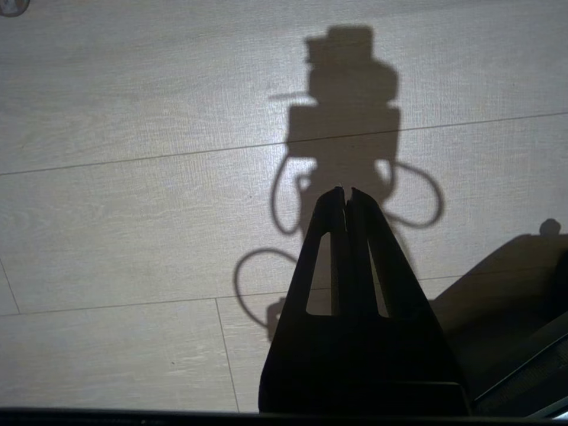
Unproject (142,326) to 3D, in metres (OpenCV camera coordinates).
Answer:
(-0.201, 0.162, 0.562)

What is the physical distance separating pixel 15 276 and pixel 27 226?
8.2 centimetres

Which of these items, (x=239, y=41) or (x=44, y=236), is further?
(x=44, y=236)

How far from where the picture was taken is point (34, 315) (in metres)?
0.578

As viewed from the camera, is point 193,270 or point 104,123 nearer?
point 104,123

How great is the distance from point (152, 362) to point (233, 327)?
0.458ft

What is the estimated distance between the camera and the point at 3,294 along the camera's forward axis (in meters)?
0.574

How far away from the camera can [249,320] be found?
1.772 ft

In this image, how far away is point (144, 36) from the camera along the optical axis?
452mm

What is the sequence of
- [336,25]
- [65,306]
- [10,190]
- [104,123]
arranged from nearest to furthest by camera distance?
[336,25], [104,123], [10,190], [65,306]

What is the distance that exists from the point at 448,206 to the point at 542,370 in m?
0.220

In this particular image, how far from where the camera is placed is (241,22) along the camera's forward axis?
438 millimetres

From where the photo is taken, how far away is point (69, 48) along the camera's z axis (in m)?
0.465

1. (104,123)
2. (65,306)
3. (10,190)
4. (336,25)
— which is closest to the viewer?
(336,25)

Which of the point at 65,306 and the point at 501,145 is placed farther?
the point at 65,306

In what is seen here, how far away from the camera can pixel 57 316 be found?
573mm

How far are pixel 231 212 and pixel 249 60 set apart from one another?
184 millimetres

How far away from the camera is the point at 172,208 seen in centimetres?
50.6

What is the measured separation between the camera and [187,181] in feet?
1.620

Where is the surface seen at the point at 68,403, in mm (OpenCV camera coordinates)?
(-334, 297, 617)

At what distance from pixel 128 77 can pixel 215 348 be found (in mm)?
377

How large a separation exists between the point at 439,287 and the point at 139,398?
478mm

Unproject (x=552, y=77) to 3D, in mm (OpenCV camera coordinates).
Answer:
(308, -155, 418)
